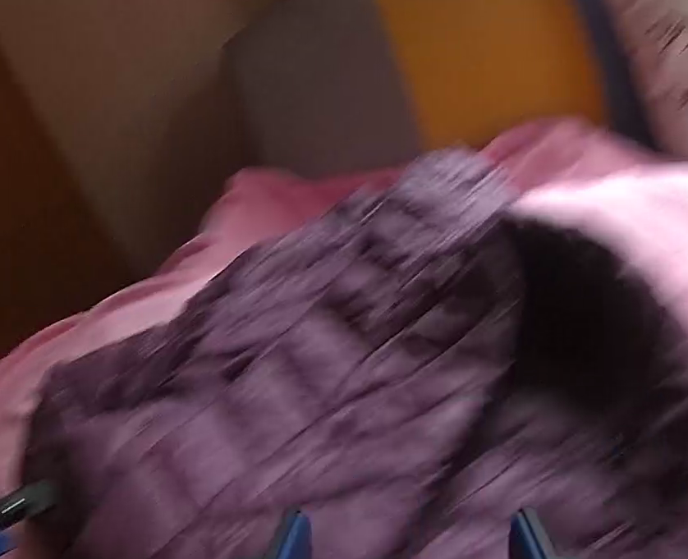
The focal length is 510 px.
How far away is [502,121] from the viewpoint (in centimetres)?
96.0

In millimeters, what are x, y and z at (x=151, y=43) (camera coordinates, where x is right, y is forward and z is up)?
(-567, 1300, 720)

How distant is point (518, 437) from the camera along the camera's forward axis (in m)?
0.229

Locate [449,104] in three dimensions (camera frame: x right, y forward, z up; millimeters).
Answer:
(201, 977, 365)

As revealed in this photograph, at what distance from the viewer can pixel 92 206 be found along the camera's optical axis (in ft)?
5.360

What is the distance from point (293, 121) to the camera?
42.51 inches

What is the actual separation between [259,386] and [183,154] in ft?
4.315

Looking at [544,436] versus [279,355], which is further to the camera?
[279,355]

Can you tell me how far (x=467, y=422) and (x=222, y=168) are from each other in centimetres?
136.2

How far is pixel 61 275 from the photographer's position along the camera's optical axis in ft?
4.769

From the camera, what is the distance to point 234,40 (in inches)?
42.32

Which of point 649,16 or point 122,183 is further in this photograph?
point 122,183

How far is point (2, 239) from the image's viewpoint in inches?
49.67

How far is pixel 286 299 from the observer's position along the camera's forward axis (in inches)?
16.38

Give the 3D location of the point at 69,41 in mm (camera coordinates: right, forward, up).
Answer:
(-872, 1314, 807)

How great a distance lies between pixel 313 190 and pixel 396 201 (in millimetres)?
675

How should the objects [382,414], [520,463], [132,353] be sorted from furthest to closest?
[132,353] → [382,414] → [520,463]

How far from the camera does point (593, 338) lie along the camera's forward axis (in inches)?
9.31

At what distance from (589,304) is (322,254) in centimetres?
26.1

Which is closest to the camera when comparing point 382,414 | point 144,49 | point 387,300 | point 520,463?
point 520,463

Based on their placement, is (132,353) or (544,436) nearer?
(544,436)

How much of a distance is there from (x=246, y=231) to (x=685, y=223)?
80.0 centimetres

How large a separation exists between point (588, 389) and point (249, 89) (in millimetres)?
1048
